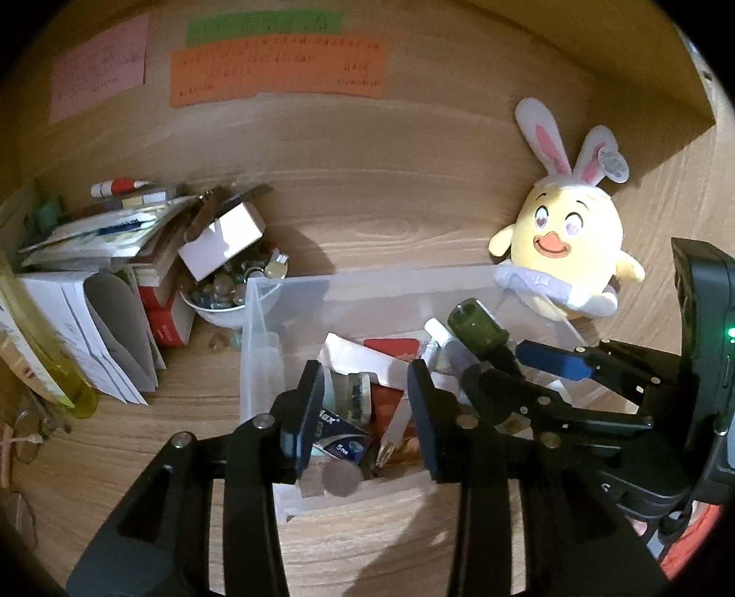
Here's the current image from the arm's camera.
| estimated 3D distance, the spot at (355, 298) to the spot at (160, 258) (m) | 0.167 |
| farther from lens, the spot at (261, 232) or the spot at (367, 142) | spot at (367, 142) |
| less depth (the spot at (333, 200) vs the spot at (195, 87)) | spot at (195, 87) |
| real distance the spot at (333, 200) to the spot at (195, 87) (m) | 0.196 |
